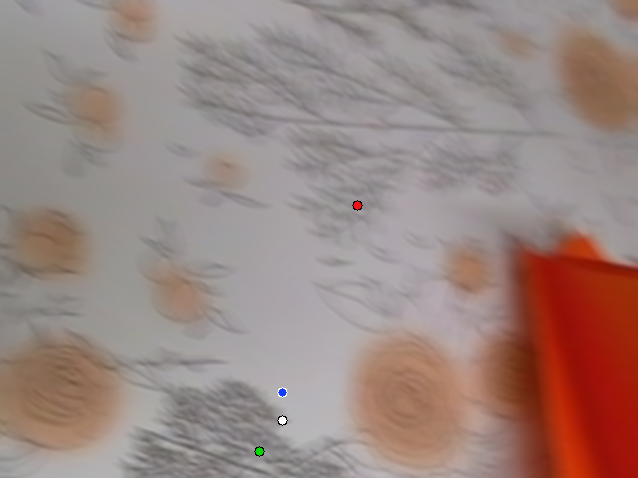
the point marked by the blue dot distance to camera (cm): 25.9
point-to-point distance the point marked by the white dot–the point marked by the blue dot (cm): 0.8
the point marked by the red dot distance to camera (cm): 29.4
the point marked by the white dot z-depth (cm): 25.6
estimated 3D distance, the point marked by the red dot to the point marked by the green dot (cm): 8.7
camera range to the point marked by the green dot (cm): 25.0
